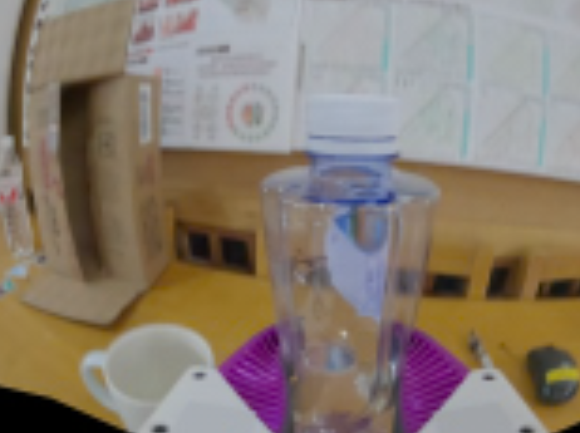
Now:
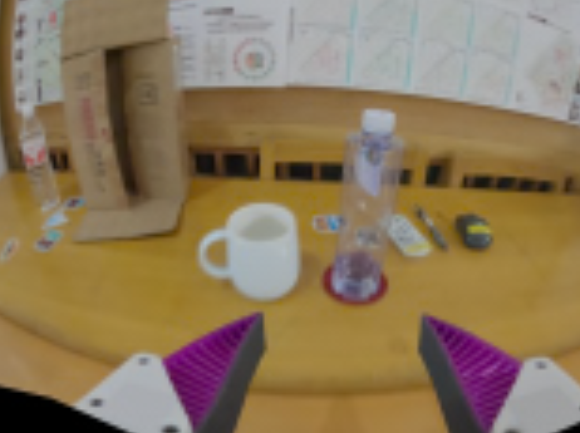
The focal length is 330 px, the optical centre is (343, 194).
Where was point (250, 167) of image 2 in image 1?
[250, 259]
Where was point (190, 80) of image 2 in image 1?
[176, 137]
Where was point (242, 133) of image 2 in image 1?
[241, 213]
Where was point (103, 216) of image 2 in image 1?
[58, 283]
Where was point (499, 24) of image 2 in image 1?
[579, 62]
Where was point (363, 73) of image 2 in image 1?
[401, 134]
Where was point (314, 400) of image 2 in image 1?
out of view
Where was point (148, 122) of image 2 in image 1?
[106, 180]
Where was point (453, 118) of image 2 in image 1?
[529, 200]
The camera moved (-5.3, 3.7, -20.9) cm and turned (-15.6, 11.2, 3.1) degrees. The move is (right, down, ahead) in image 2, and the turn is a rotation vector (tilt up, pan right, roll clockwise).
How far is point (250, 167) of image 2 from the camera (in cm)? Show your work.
Same point in image 1: (250, 259)
Lens distortion: small
Corrected for the turn = (250, 259) rotated by (15.6, -11.2, -3.1) degrees = (179, 177)
Shift in x = 179 − 250 = -71 px
Pixels from centre = 179 − 343 = -164 px
Depth = (focal length × move right − pixels from centre × move ahead) ÷ shift = (330 × (-5.3) − (-164) × (-20.9)) ÷ (-71) = (-1749 − 3427.6) ÷ (-71) = -5176.6 ÷ (-71) = 72.9 cm
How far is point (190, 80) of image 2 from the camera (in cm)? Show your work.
Same point in image 1: (176, 137)
Lens distortion: too large to triangulate
Depth ≈ 59.7 cm
